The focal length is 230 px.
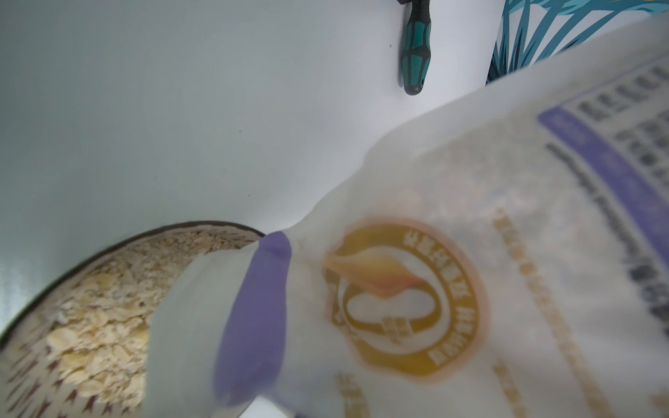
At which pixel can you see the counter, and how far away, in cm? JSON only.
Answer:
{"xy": [180, 108], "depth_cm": 12.5}

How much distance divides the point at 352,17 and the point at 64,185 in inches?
8.58

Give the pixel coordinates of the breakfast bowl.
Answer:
(202, 223)

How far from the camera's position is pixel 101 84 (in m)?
0.10

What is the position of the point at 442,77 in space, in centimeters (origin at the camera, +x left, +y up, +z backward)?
(-16.6, 18.6, -35.6)

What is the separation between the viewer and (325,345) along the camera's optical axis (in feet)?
0.23

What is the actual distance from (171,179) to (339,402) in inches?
5.11

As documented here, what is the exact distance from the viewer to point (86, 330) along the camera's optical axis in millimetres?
100

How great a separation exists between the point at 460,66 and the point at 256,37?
38.6 cm

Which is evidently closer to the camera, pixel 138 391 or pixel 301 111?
pixel 138 391

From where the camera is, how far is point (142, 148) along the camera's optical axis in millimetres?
117

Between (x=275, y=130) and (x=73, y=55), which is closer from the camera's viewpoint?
(x=73, y=55)

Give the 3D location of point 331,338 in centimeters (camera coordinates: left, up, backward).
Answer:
(0.1, -3.7, -7.1)

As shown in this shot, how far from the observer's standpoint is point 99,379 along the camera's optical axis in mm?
107

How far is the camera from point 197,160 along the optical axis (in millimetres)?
136

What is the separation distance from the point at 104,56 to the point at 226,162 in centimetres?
6.7

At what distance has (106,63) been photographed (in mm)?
102

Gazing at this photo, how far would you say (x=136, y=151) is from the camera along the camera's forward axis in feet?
0.38

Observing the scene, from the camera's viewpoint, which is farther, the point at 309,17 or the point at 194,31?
the point at 309,17
